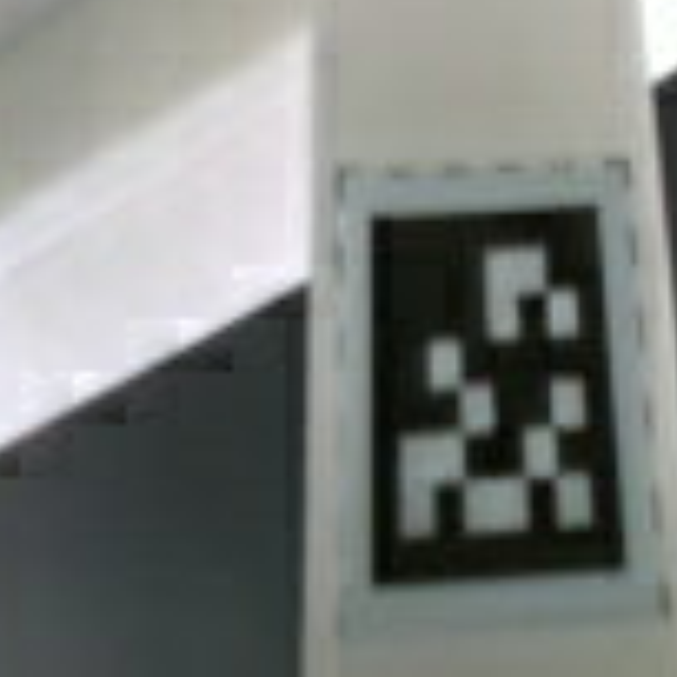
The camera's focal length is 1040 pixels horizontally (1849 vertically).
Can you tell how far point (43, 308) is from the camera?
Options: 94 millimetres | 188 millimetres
188 millimetres
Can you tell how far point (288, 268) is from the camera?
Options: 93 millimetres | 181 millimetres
181 millimetres
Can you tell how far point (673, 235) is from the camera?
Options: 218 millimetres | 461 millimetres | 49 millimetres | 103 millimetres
218 millimetres
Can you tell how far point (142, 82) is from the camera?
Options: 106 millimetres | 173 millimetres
173 millimetres
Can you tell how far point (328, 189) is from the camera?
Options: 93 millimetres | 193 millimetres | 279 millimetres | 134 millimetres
93 millimetres
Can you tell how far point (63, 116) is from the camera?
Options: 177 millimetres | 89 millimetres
177 millimetres
